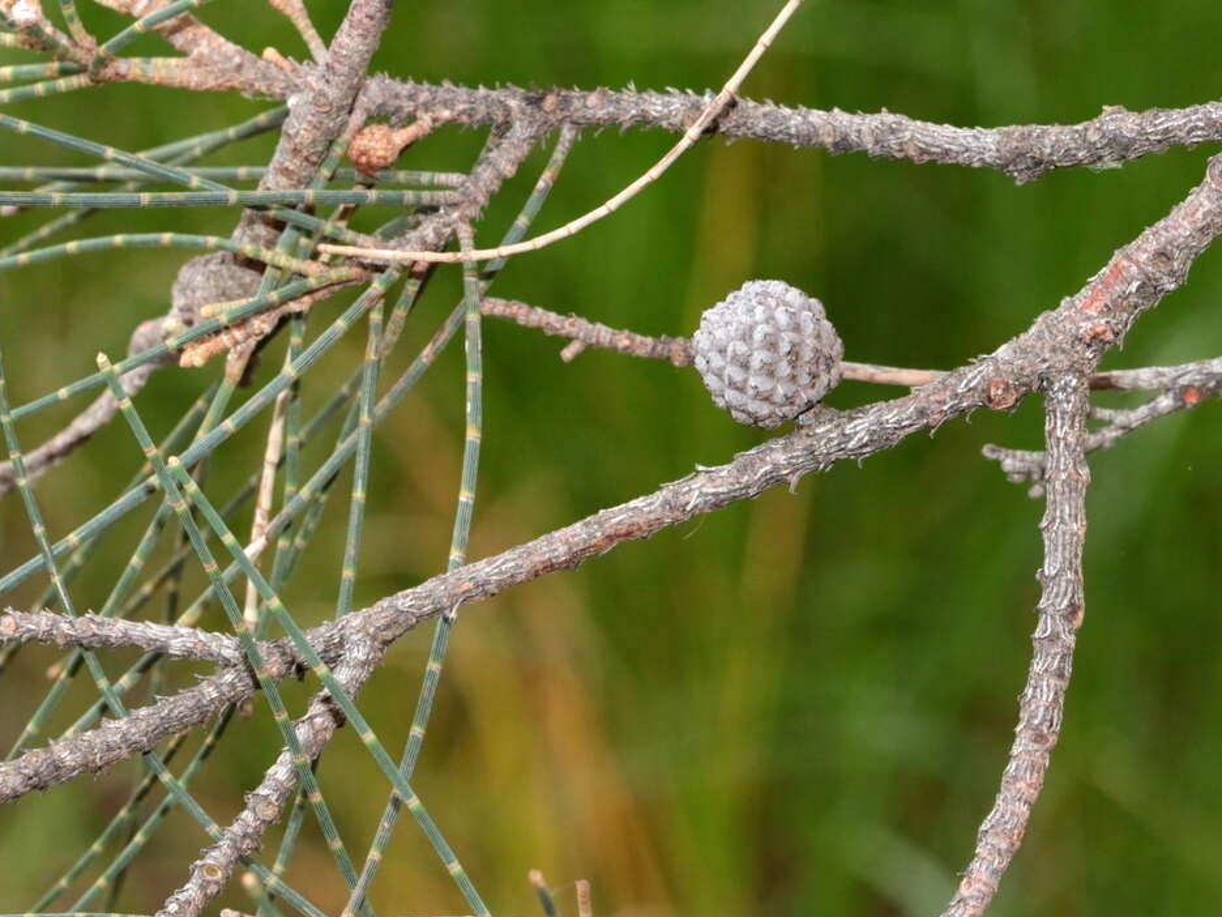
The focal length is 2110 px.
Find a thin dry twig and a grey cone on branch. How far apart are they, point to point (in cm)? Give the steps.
Thin dry twig: pixel (0, 626), depth ≈ 18.7 cm
Grey cone on branch: pixel (767, 353), depth ≈ 19.8 cm
Gap across the image ≈ 7.4 cm
Depth gap = 19.8 - 18.7 = 1.1 cm
Distance = √(gap across the image² + depth gap²) = √(7.4² + 1.1²) = 7.5 cm
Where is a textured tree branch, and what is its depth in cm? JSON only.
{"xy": [235, 839], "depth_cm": 18.4}
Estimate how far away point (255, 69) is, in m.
0.214
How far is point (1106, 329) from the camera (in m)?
0.194
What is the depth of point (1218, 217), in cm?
19.8
